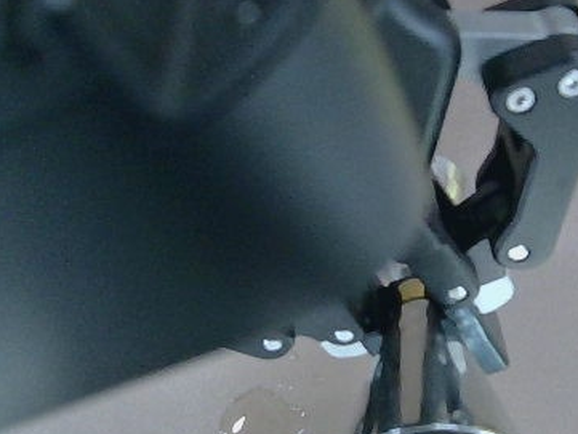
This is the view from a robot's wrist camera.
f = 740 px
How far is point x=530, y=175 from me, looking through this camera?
Estimated at 14.8 centimeters.

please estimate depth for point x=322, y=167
Around 5.1 centimeters.

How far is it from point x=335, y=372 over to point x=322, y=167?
Best guess: 31.7 centimeters.

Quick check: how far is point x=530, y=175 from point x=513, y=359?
Estimated: 21.4 centimeters.

